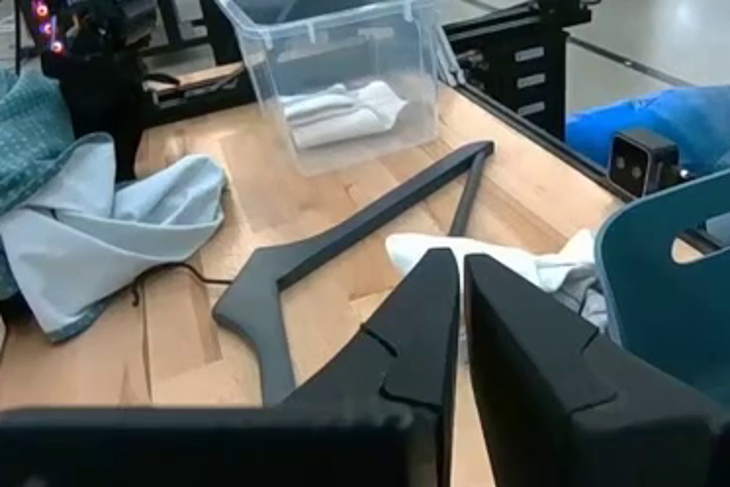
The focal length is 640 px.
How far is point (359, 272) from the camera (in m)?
0.469
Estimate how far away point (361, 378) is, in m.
0.063
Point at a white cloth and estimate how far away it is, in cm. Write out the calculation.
Position in the image: (337, 114)
Edges: (287, 124), (402, 99)
Span in pixels = √((402 - 287)² + (124 - 99)²) = 118 px
True span ≈ 10.9 cm
Distance from the camera = focal length × true span / span in pixels = 640 × 10.9 / 118 = 59.1 cm
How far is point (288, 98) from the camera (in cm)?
55.5
